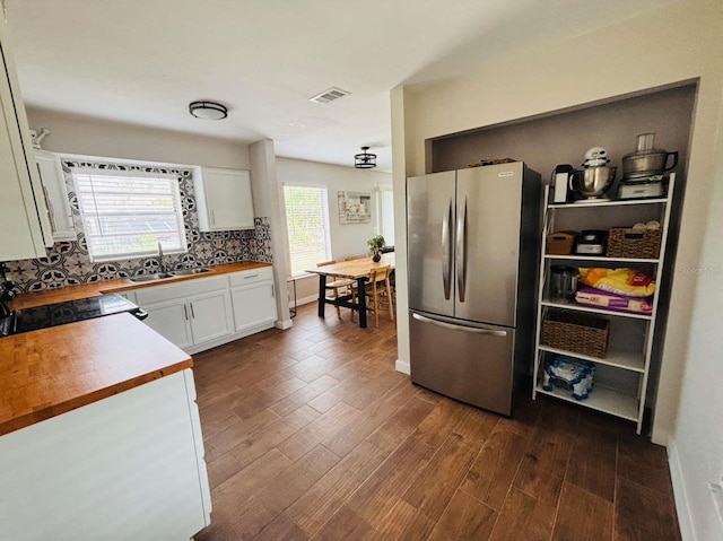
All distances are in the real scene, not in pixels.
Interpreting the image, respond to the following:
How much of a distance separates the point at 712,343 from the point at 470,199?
52.0 inches

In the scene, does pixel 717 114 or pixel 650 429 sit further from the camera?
pixel 650 429

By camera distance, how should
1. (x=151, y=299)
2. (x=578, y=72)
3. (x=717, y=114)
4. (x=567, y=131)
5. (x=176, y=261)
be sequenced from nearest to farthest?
(x=717, y=114)
(x=578, y=72)
(x=567, y=131)
(x=151, y=299)
(x=176, y=261)

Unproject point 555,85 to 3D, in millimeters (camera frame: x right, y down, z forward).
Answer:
(1209, -1156, 1866)

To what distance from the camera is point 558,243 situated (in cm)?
201

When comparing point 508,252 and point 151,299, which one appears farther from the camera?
point 151,299

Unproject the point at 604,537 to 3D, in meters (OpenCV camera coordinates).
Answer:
(1.07, 1.17, 1.31)

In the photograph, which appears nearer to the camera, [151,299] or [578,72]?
[578,72]

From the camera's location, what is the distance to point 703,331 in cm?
144

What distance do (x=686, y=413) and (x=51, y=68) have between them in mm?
4137

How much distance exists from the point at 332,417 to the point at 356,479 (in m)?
0.56

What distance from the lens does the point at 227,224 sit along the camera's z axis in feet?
12.3

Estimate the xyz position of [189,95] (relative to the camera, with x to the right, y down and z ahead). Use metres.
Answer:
(-1.34, -1.36, 2.32)

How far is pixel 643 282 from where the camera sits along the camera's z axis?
1.79 meters

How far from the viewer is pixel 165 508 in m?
1.22

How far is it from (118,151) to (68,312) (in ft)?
5.86

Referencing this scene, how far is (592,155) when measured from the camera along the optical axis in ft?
6.01

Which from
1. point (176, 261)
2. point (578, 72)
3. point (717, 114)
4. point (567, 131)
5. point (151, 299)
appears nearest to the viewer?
point (717, 114)

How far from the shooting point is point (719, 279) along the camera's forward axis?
4.30 ft

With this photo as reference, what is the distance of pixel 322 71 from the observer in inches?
79.5

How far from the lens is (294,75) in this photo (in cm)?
204

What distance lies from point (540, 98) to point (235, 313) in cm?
351

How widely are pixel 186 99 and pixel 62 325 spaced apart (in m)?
1.86
